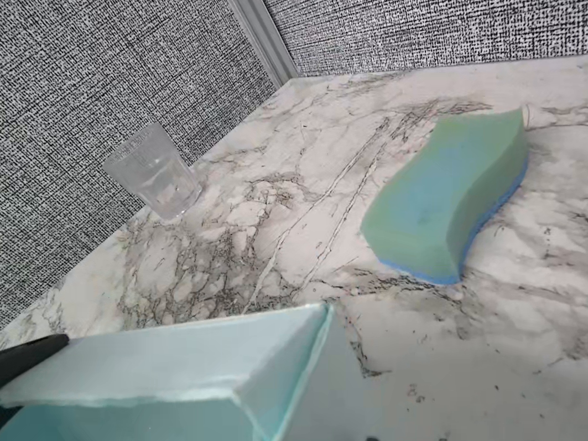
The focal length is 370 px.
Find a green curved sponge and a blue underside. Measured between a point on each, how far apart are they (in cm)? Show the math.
Green curved sponge: at (436, 202), depth ≈ 20.8 cm
Blue underside: at (476, 228), depth ≈ 21.4 cm
Difference in the image plane ≈ 2.8 cm
Depth difference = 21.4 − 20.8 = 0.6 cm
Straight-line distance = √(difference in the image plane² + depth difference²) = √(2.8² + 0.6²) = 2.9 cm
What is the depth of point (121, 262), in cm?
46.5
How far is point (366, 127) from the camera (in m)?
0.386
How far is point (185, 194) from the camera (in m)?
0.474
